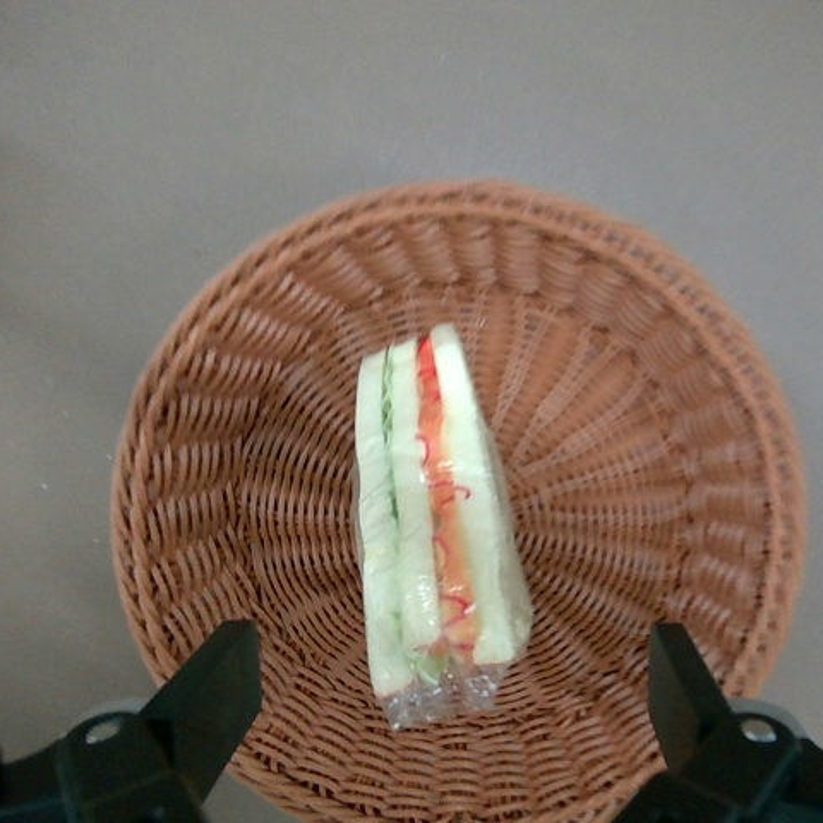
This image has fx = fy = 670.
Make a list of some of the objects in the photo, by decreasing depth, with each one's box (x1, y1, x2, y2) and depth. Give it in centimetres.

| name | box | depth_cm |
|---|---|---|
| brown wicker basket | [113, 182, 806, 821] | 31.9 |
| wrapped sandwich | [355, 326, 532, 727] | 21.6 |

